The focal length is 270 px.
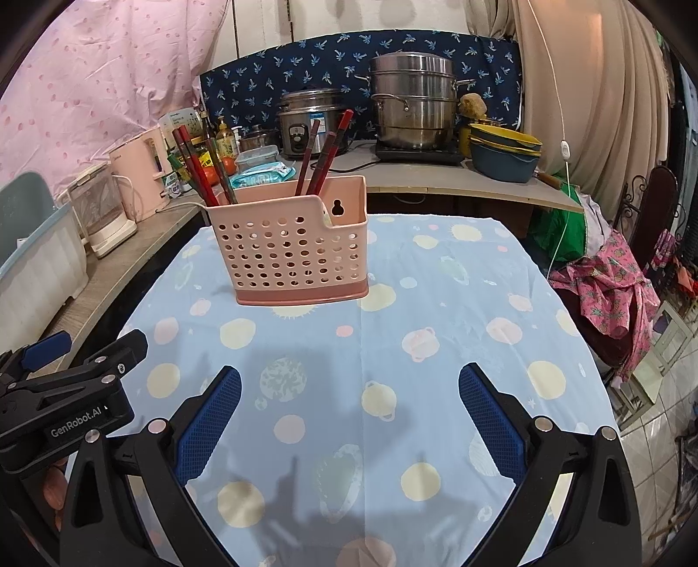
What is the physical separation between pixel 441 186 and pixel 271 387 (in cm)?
58.2

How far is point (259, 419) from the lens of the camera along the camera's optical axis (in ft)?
0.754

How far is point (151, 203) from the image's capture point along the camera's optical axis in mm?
578

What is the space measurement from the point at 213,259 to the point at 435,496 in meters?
0.475

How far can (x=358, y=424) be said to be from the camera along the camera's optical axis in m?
0.225

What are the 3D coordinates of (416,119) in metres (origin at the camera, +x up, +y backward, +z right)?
(0.510, -0.662, 0.194)

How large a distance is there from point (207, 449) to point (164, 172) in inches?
30.60

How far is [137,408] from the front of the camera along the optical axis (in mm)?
224

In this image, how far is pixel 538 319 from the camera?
0.297 metres

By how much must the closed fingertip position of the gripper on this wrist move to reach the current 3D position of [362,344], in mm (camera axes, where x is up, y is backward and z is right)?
(-20, -164, 12)

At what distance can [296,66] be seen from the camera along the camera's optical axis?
818 millimetres

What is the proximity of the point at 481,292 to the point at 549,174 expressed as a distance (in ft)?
3.226

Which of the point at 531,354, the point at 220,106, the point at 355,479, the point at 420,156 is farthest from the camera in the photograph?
the point at 220,106

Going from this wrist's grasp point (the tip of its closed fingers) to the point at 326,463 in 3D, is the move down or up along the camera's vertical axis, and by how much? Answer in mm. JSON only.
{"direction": "down", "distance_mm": 109}

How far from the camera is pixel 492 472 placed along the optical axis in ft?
0.568

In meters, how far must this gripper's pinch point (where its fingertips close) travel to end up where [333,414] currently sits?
0.130

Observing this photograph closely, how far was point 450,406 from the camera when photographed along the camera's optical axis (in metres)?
0.228

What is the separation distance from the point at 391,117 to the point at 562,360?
0.763 meters

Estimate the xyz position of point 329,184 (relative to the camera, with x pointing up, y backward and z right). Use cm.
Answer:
(13.3, -31.2, -2.6)

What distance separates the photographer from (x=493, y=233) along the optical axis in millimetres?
468

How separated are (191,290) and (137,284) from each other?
0.558 feet

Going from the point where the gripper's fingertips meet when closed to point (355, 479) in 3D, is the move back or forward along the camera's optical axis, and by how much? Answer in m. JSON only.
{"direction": "forward", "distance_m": 0.057}

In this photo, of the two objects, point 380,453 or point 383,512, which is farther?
point 380,453

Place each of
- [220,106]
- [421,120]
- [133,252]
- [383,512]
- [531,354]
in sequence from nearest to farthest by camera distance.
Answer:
[383,512] → [531,354] → [133,252] → [421,120] → [220,106]

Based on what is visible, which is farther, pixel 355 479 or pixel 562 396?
pixel 562 396

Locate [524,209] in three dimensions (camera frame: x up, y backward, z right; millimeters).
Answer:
(259, -686, 537)

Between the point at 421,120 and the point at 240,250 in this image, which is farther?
the point at 421,120
